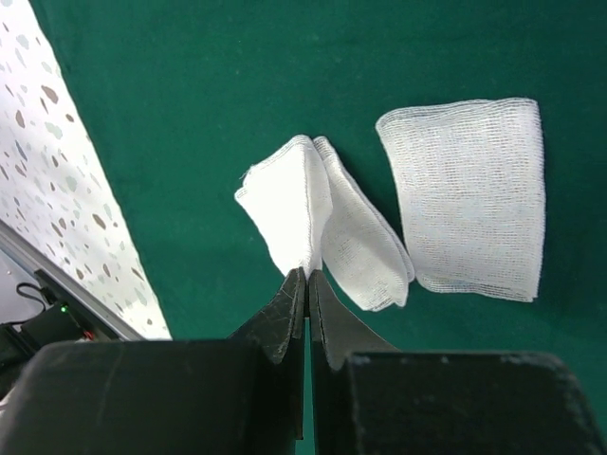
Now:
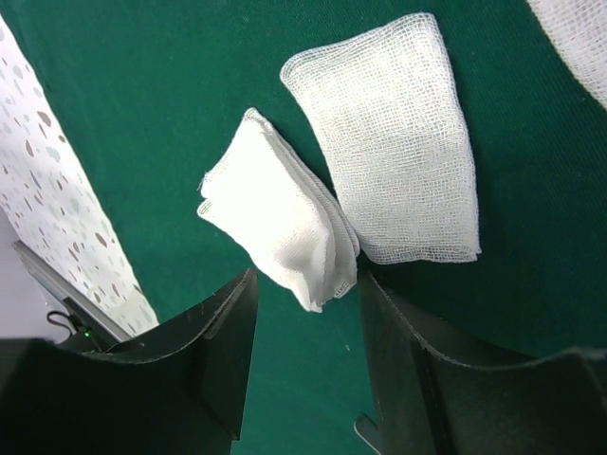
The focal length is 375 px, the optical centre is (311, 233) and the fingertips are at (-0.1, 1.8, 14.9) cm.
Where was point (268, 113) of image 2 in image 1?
[340, 144]
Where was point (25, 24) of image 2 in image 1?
[51, 0]
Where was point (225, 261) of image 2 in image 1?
[257, 263]
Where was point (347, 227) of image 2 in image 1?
[404, 256]
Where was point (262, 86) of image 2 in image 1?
[340, 120]
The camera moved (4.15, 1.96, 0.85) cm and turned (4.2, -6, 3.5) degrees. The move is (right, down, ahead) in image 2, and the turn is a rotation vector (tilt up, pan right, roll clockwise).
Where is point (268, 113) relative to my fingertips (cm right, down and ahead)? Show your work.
Match in image 1: (340, 144)
Lens distortion: small
Without the rotation = (340, 144) rotated by (-4.2, 6, -3.5) degrees = (375, 169)
Disparity in x = 375 − 268 = 107 px
Pixels from centre = 375 − 311 = 64 px
Depth = (focal length × move right − pixels from centre × move ahead) ÷ disparity = (375 × 4.15 − 64 × 0.85) ÷ 107 = (1556.25 − 54.4) ÷ 107 = 1501.85 ÷ 107 = 14.0 cm
Right of the camera = (x − centre x) × depth ÷ focal length = (268 − 311) × 14.0 ÷ 375 = -1.6 cm
Down from the camera = (y − centre y) × depth ÷ focal length = (113 − 233) × 14.0 ÷ 375 = -4.5 cm
Offset = (right, down, depth) − fingertips = (-1.6, -4.5, 14.0) − (-0.1, 1.8, 14.9) = (-1.5, -6.3, -0.9) cm
Between the fingers? no
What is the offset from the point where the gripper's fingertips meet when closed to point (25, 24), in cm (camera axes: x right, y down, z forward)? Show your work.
Match in image 1: (51, 0)
Lens distortion: small
Without the rotation = (51, 0) rotated by (-4.2, 6, -3.5) degrees = (103, 63)
Disparity in x = 103 − 25 = 78 px
Pixels from centre = 103 − 311 = -208 px
Depth = (focal length × move right − pixels from centre × move ahead) ÷ disparity = (375 × 4.15 − (-208) × 0.85) ÷ 78 = (1556.25 − (-176.8)) ÷ 78 = 1733.05 ÷ 78 = 22.2 cm
Right of the camera ≈ -17.2 cm
Down from the camera ≈ -12.5 cm
Offset = (right, down, depth) − fingertips = (-17.2, -12.5, 22.2) − (-0.1, 1.8, 14.9) = (-17.1, -14.3, 7.3) cm
Between the fingers? no
